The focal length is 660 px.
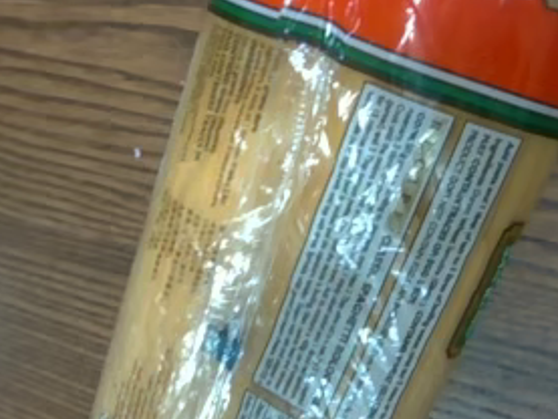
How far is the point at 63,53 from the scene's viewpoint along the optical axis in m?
0.199

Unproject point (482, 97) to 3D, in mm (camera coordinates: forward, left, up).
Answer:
(126, -38, 21)

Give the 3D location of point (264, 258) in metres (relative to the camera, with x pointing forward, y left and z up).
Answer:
(0.149, 0.003, -0.011)

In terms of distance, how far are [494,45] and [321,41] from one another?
0.033 metres

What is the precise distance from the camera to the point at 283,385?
6.04 inches

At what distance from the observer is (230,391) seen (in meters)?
0.159

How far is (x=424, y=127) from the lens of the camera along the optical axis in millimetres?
130

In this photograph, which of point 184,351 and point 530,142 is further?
point 184,351

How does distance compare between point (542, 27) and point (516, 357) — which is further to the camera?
point (516, 357)

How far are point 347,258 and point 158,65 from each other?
85 mm

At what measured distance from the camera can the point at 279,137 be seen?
0.462 ft

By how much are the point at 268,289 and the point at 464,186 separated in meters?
0.049

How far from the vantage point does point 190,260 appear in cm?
15.7

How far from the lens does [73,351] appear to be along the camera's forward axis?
0.717ft

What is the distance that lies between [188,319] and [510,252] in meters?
0.077

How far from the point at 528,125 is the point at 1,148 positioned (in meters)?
0.167

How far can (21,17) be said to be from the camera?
0.667 feet

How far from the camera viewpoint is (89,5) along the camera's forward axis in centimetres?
19.3

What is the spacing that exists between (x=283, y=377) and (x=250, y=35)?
0.255 feet

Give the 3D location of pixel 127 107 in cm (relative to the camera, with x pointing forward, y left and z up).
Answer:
(19.3, 4.5, 3.0)
